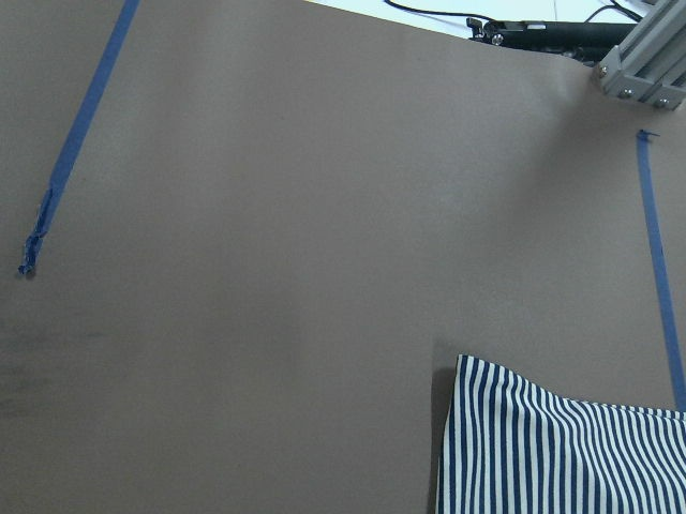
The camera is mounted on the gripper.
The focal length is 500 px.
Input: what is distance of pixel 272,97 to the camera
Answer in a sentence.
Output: It's roughly 0.348 metres from the lens.
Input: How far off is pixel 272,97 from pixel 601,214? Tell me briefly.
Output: Around 0.248 metres.
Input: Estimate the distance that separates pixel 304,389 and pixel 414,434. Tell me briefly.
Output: Somewhere around 0.065 metres.
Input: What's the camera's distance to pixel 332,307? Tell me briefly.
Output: About 0.296 metres.
